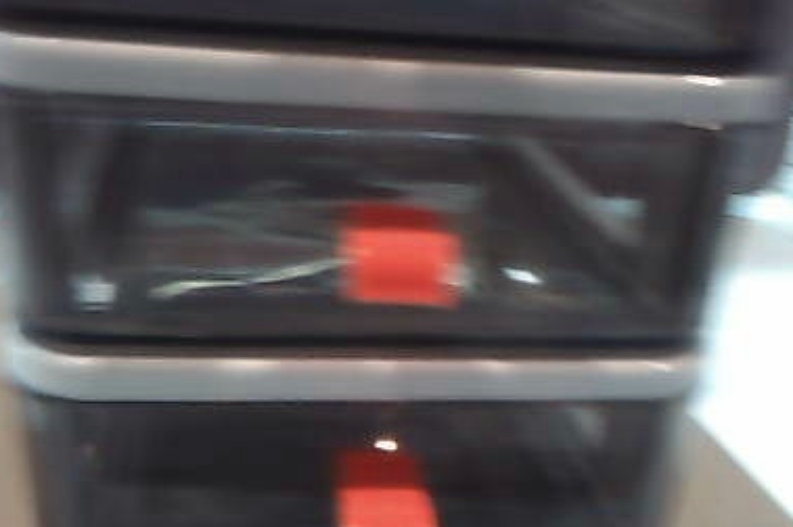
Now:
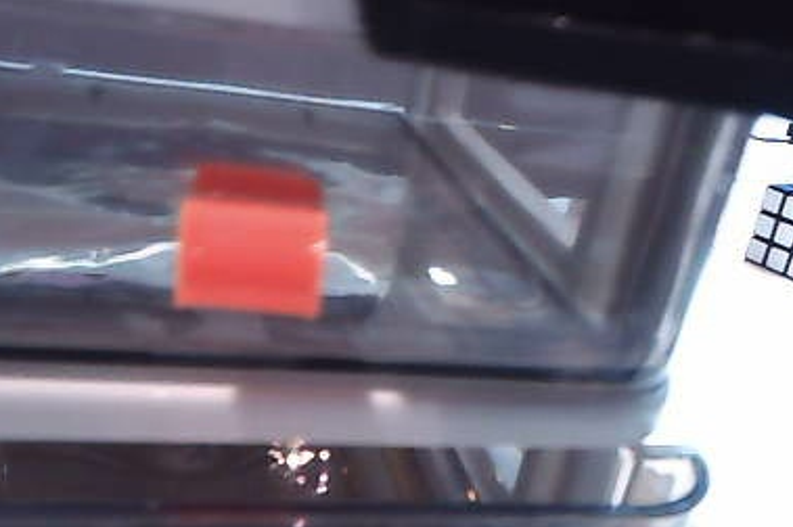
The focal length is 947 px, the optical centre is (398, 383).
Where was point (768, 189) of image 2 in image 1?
out of view
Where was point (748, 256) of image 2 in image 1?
out of view
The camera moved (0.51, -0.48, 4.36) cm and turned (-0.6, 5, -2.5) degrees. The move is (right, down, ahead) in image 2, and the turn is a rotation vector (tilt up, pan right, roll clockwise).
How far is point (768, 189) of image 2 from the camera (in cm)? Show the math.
Match in image 1: out of view, so can't triangulate
Depth by eye ≈ 72.3 cm
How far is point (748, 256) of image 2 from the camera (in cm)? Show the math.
Match in image 1: out of view, so can't triangulate
Depth by eye ≈ 74.3 cm
